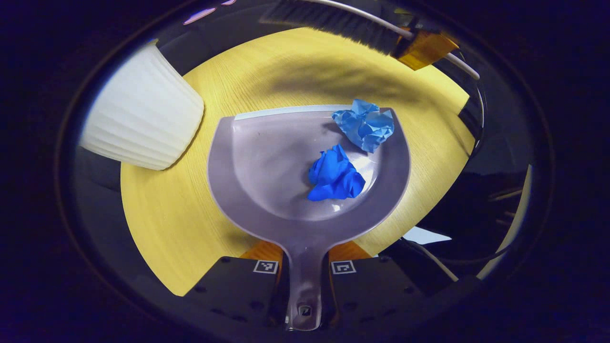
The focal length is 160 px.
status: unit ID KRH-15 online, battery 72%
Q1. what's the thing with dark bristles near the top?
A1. A brush

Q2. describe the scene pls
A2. A wide-angle view looks down on a yellowish wood-look table with a greyish-purple dustpan holding two crumpled blue pieces. A white ribbed object sits at the left, and a dark-bristled brush is at the top. The surroundings are mostly dark.

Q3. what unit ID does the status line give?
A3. The unit ID is KRH-15.

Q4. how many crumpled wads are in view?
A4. There are two crumpled wads.

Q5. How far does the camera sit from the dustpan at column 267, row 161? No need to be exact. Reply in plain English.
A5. Its depth is about 6 inches.

